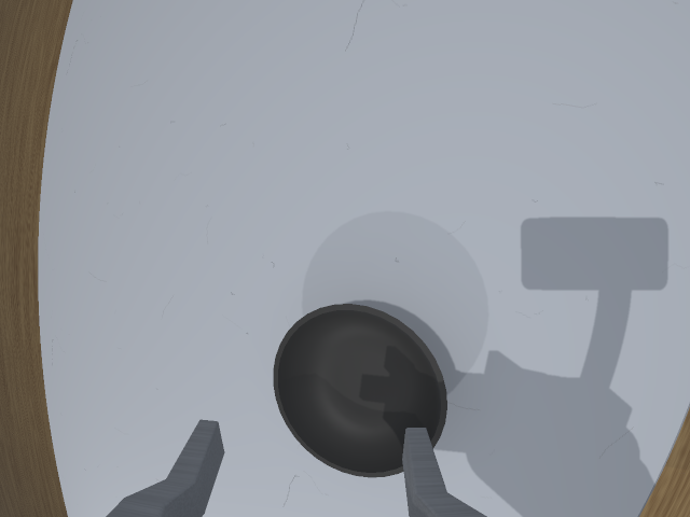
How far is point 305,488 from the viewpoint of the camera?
0.258 metres

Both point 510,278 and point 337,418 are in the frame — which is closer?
point 510,278

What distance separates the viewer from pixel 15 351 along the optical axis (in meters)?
1.877

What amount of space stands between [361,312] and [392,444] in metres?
0.074

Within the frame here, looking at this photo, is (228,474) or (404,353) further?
(228,474)

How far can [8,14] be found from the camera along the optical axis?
178.0 centimetres

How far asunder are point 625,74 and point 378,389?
19.8 cm

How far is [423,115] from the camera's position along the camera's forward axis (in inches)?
8.16

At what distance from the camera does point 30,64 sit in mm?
1630

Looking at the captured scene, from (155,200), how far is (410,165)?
0.178 metres

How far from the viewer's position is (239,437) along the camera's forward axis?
27.6cm

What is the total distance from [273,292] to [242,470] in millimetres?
133

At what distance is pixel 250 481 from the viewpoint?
0.277 m

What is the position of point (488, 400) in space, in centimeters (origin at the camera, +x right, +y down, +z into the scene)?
(7.1, 7.0, 20.6)

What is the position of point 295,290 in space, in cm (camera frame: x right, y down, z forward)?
(-2.7, 1.8, 24.6)

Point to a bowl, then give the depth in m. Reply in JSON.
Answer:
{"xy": [357, 388], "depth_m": 0.231}

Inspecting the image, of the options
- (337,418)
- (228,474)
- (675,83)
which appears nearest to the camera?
(675,83)

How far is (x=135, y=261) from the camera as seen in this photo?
30.1 centimetres
